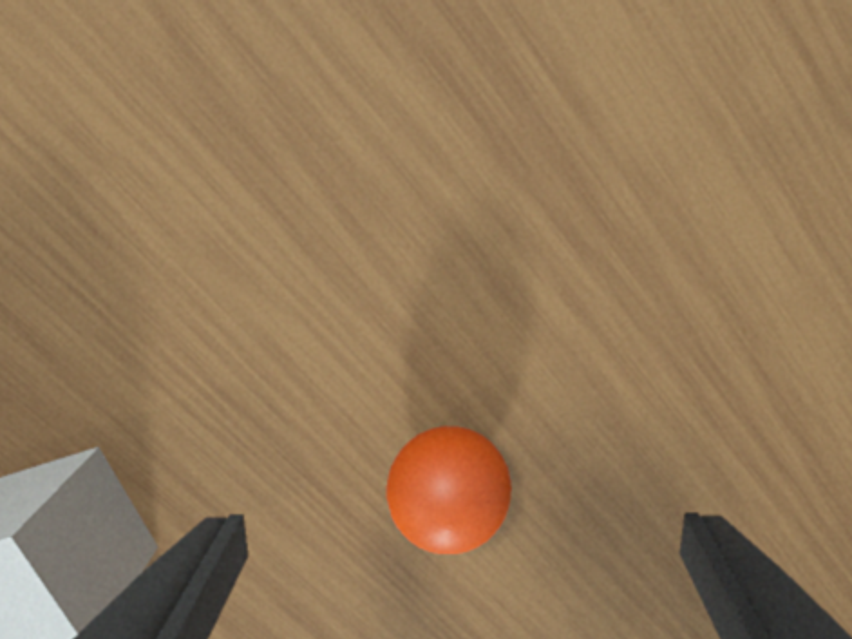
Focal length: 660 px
Along the approach direction, how far is the surface at (690, 11) past the fingertips in inches? No need to be exact.
3in.
With a tolerance of 2in, is the gripper pointed at the ball?
[A] Yes [B] No
A
Sideways, where's the block compared to the fingertips?
[A] left by 4in [B] right by 4in
A
The ball: how far in front of the fingers, along the direction the hand points?
[A] 4in [B] 2in
B
Suppose you drive the end effector forward by 1in. Would you still come up short of the surface at (409, 104)?
[A] No [B] Yes
B
Determine if the surface at (690, 11) is positioned left of the end effector.
[A] Yes [B] No
B
